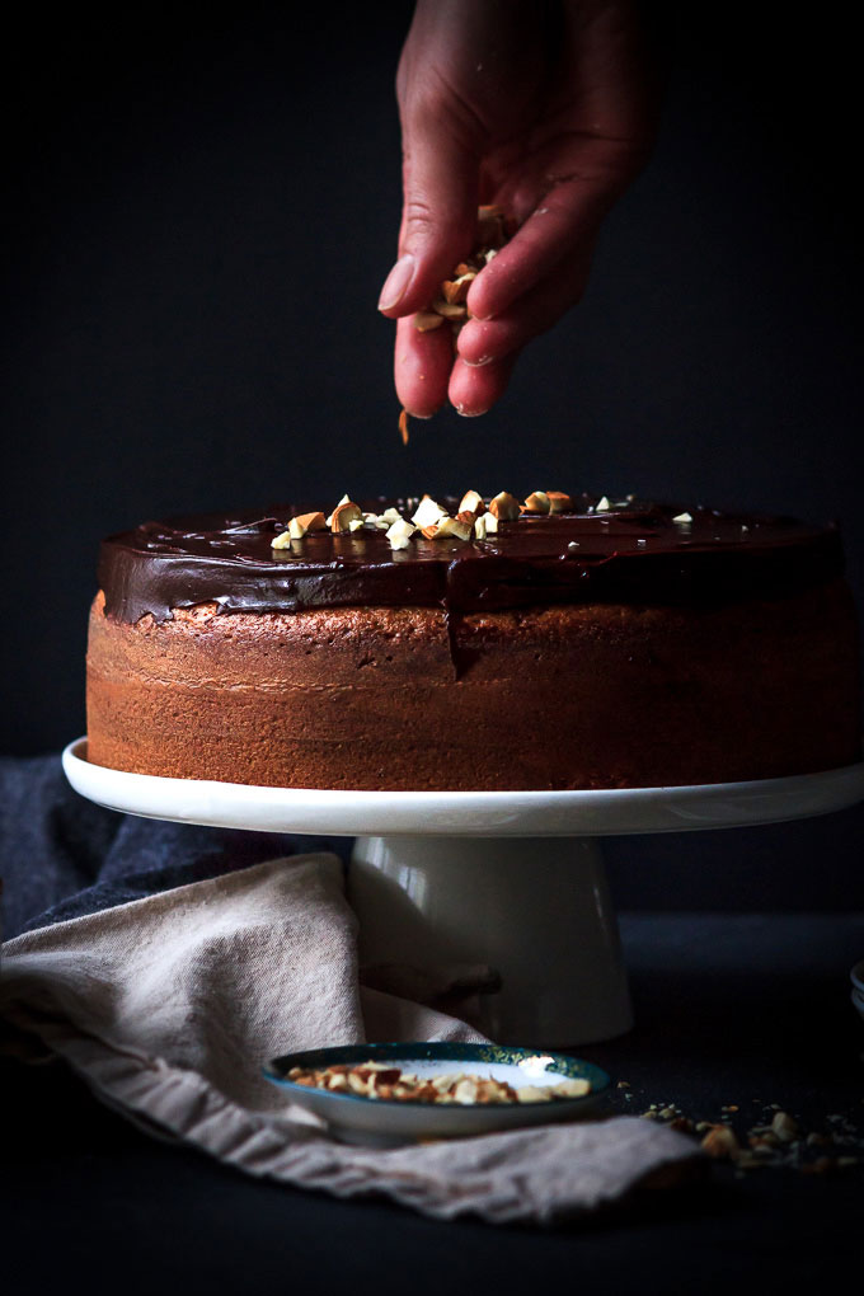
In the real scene, point (595,1023) and the small ceramic plate @ (436,1116) are separated by 167 mm, point to point.
Of the small ceramic plate @ (436,1116) and point (595,1023), the more remote from the camera is point (595,1023).
The 3D distance between point (48,998) and point (59,1099) comes to 32 mm.
Point (59,1099) lies at roughly 786 mm from the camera.
The distance from the camera to point (48,998) is 794 mm.
The estimated depth of point (539,1074) from the camera is 780 mm.
